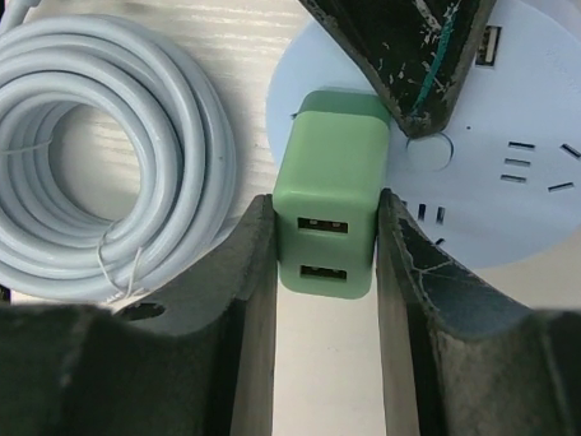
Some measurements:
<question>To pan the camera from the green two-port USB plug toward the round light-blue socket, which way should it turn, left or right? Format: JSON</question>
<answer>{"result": "right"}</answer>
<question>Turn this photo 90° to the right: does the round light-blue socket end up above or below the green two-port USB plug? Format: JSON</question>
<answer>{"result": "below"}</answer>
